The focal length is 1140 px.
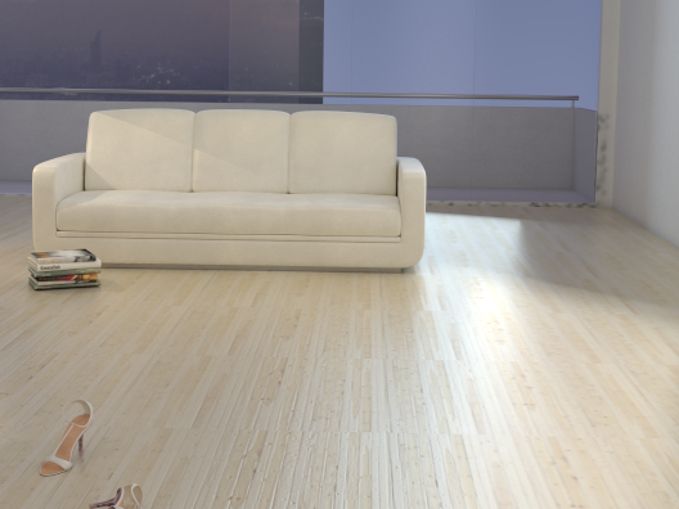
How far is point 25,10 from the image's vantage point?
13.6m

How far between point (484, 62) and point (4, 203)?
13.2 ft

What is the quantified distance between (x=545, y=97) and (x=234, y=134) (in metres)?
3.39

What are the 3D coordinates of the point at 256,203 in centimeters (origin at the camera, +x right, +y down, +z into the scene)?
(-46, -28, 627)

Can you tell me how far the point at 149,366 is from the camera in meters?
4.31

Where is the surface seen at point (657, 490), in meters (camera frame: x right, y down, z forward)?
(0.86, 0.64, 3.13)

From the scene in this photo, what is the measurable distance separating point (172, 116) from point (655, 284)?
296cm

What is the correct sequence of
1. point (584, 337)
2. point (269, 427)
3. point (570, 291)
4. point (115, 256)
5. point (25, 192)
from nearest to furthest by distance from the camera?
point (269, 427)
point (584, 337)
point (570, 291)
point (115, 256)
point (25, 192)

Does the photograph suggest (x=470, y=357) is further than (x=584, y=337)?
No

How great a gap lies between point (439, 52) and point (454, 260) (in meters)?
2.96

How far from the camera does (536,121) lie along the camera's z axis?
925 cm

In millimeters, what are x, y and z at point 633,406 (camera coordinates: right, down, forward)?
(994, 514, 3889)

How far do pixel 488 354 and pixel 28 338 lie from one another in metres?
1.88

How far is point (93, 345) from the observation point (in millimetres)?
4623

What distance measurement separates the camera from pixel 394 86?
9233 mm

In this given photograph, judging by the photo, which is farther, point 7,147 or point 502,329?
point 7,147

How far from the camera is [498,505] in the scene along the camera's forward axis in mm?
3011

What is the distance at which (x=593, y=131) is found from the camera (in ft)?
30.4

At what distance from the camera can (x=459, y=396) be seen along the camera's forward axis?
398 centimetres

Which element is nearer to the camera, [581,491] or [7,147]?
[581,491]

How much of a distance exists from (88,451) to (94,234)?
304cm

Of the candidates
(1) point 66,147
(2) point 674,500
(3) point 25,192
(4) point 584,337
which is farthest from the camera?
(1) point 66,147

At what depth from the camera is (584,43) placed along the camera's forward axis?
9.14 m
